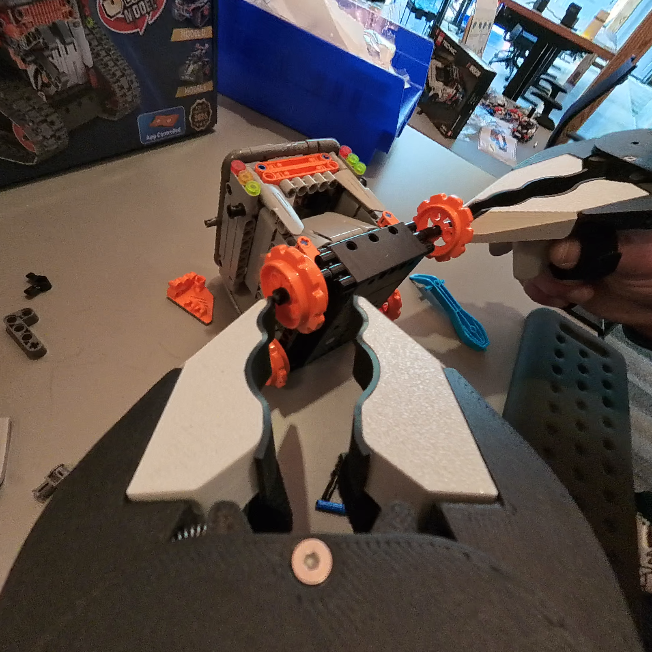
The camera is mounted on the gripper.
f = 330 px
From where the picture was taken, point (31, 518) is about 14.9 cm away.
From where the picture was taken, point (252, 52) is about 38.1 cm away.
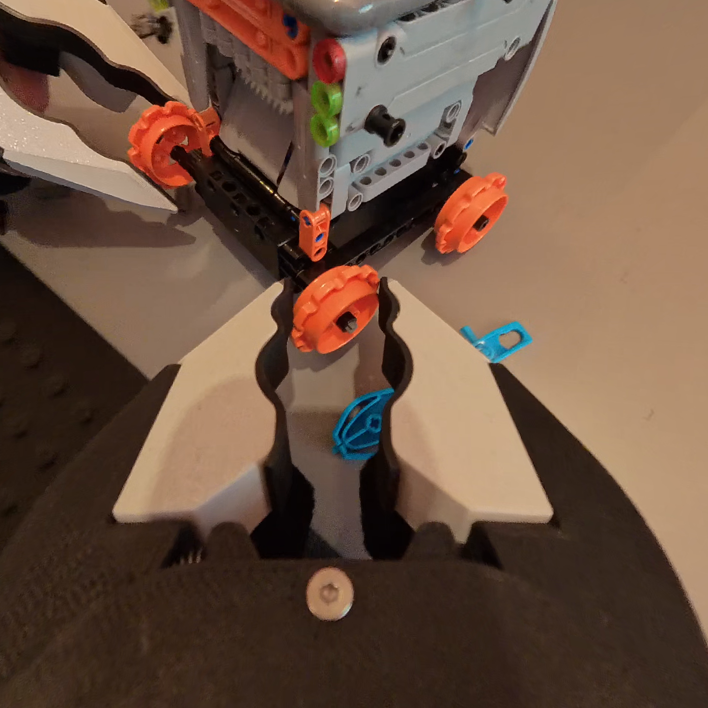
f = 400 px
From where the picture was taken, point (18, 93) is about 17.5 cm away.
From where the picture was taken, point (566, 486) is about 7.1 cm away.
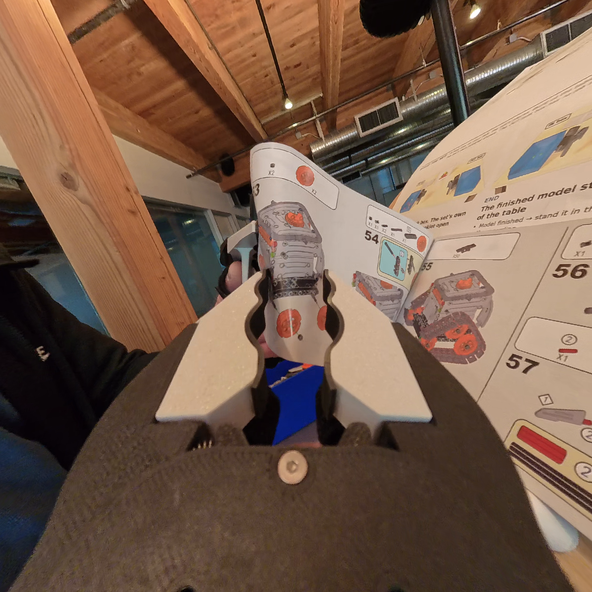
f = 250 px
From where the picture was taken, point (182, 364) is about 7.6 cm away.
From where the picture was taken, point (84, 396) is about 33.4 cm away.
